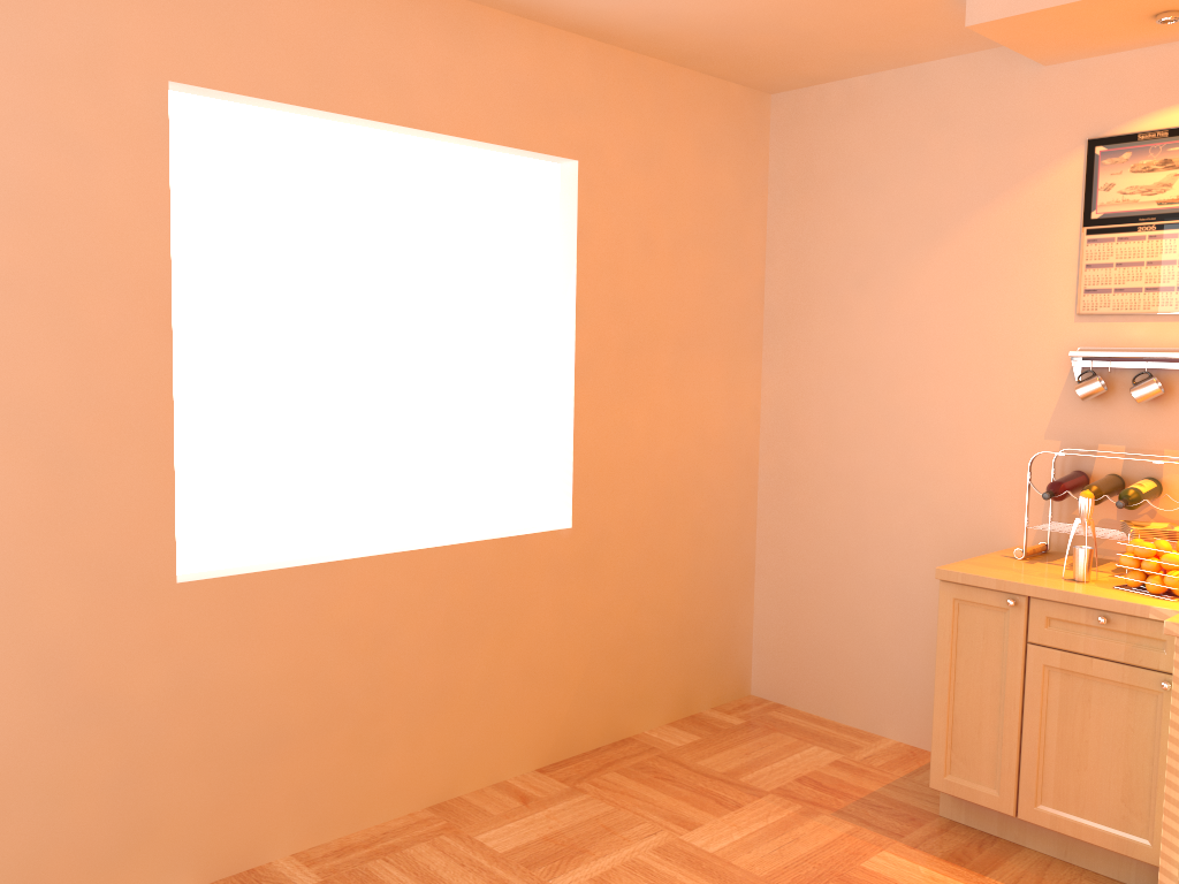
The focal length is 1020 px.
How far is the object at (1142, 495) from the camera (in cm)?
331.5
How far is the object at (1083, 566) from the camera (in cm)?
317.8
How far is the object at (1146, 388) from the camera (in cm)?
337.3
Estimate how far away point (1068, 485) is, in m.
3.444
